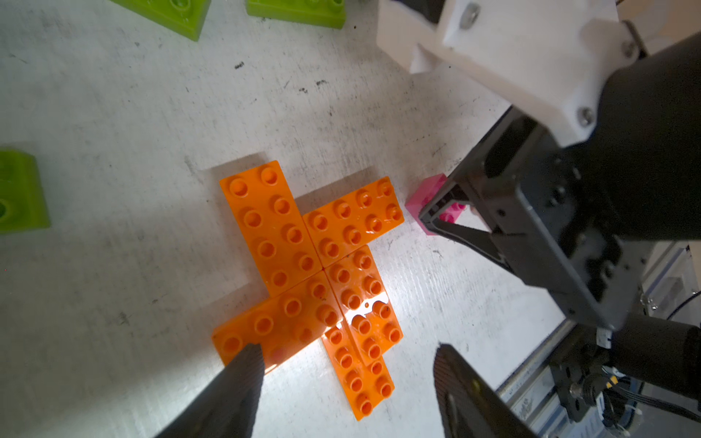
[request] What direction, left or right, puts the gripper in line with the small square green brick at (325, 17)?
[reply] The small square green brick at (325, 17) is positioned to the gripper's left.
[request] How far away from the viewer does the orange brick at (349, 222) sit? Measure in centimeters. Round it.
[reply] Looking through the camera, the orange brick at (349, 222) is about 15 cm away.
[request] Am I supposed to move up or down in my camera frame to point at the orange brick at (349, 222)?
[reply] As shown by the wrist cam, the gripper reaches the orange brick at (349, 222) in aim by moving up.
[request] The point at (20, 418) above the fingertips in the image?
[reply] No.
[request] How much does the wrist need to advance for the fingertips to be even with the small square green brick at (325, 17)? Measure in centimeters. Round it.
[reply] The small square green brick at (325, 17) lies ahead of the gripper tips, along the gripper axis, by 13 cm.
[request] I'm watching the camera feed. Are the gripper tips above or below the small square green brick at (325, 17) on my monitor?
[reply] In the camera image, the gripper tips are below the small square green brick at (325, 17).
